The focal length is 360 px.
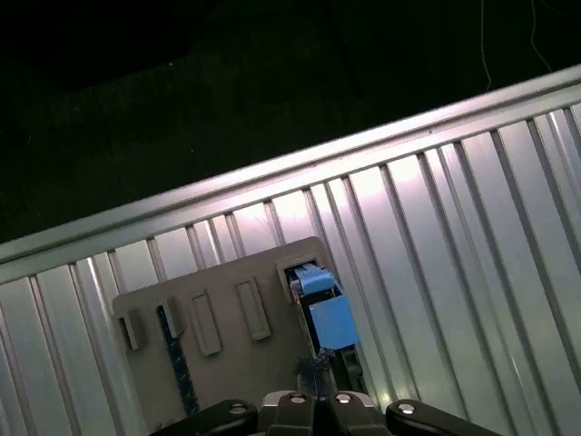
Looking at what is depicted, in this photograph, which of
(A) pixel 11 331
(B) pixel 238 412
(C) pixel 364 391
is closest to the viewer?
(B) pixel 238 412

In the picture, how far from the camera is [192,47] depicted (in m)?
1.17

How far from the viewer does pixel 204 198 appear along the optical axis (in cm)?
35.3

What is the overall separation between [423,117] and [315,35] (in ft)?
3.16

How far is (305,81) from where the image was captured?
3.814 feet

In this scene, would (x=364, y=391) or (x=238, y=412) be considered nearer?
(x=238, y=412)

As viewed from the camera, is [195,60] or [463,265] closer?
[463,265]

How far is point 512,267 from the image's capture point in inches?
13.82

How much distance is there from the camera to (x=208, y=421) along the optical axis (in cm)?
10.0

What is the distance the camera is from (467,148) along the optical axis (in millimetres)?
357

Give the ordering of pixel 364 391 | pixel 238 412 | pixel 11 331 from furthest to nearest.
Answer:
pixel 11 331 → pixel 364 391 → pixel 238 412

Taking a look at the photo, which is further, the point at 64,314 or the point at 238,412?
the point at 64,314

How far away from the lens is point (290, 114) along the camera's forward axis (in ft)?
3.78

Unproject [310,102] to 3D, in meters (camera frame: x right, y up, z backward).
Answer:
(0.065, 0.387, -1.157)

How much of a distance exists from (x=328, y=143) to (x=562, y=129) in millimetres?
239

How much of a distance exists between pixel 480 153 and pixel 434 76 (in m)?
0.96

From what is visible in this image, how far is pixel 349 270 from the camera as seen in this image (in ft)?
1.14

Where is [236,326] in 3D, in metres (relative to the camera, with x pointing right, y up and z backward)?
(-0.050, -0.097, -0.334)

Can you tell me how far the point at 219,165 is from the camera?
1.14 m

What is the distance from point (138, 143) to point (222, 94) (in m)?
0.31

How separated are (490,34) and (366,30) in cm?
42.5

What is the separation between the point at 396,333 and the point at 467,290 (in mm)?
82

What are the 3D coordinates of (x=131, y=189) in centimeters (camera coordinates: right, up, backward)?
(-50.7, 10.4, -113.7)
